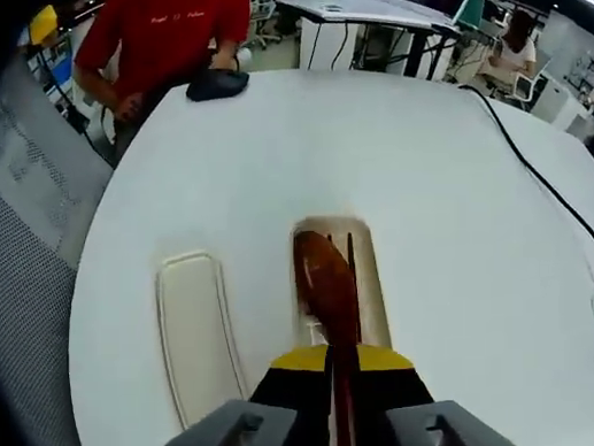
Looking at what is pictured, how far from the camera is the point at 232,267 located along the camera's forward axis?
0.552 feet

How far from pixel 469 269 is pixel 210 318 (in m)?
0.20

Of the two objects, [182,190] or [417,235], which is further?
[182,190]

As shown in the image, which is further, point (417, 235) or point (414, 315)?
point (417, 235)

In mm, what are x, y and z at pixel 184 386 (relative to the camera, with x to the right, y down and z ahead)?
(-80, 104, 121)

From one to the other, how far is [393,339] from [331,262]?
0.221ft

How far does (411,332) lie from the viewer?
13.5 centimetres

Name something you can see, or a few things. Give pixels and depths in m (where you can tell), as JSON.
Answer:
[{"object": "spoon", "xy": [328, 274], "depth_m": 0.128}, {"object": "red shirt", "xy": [169, 20]}]

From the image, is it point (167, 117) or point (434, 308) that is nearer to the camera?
point (434, 308)

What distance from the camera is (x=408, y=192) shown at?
20.0 cm

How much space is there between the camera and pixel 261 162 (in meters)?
0.23

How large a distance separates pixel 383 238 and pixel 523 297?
0.14 m

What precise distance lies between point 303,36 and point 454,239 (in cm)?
193.2

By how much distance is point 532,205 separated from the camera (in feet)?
0.62

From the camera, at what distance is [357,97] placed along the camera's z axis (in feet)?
0.98

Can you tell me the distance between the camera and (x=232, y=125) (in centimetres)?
26.6

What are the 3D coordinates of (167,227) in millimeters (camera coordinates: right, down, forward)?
(-114, 2, 191)

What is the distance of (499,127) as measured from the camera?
284 mm
